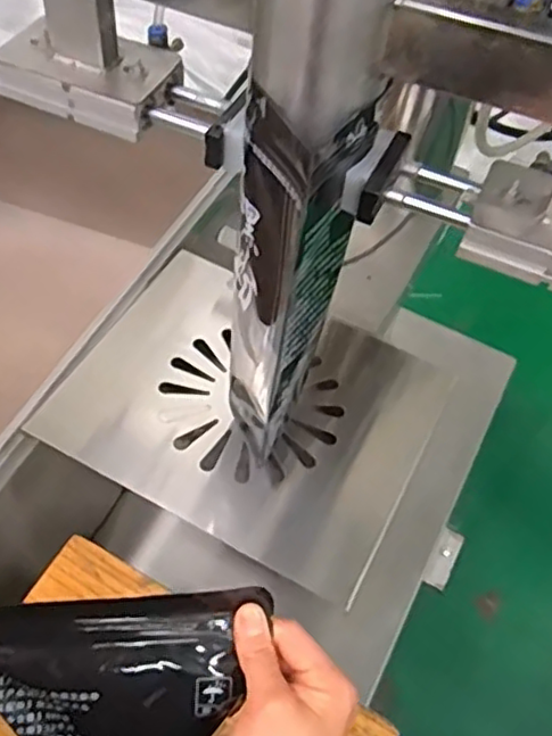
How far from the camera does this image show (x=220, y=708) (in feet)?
1.299

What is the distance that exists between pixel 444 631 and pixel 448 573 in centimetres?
8.4

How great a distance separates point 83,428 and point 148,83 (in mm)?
472

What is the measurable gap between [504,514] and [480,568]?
9.9cm

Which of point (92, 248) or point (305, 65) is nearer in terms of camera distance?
point (305, 65)

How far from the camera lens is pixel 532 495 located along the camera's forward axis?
43.97 inches

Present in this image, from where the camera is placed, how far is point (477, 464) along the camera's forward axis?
1.151 metres

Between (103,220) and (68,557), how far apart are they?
0.891 meters

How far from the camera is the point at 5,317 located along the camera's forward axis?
43.61 inches

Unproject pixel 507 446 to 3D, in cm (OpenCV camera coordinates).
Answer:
(36.4, 12.5, 115.7)

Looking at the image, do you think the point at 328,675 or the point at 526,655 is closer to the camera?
the point at 328,675

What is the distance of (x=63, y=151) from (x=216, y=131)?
943 mm

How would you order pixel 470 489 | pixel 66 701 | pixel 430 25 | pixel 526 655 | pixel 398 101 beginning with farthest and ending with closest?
pixel 470 489, pixel 526 655, pixel 398 101, pixel 66 701, pixel 430 25

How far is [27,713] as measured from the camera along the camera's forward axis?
1.280ft

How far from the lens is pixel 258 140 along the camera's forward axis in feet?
1.374

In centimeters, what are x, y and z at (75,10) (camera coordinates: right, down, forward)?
(-12.1, -21.6, 43.3)

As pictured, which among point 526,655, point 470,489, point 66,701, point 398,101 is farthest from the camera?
point 470,489

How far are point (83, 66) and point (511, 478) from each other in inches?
35.88

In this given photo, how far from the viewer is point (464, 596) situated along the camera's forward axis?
3.364 feet

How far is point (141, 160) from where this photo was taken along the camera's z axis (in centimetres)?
126.5

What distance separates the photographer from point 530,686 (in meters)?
0.963

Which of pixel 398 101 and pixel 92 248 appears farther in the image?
pixel 92 248

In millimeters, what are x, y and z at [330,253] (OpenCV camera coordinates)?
(34, -73, 461)
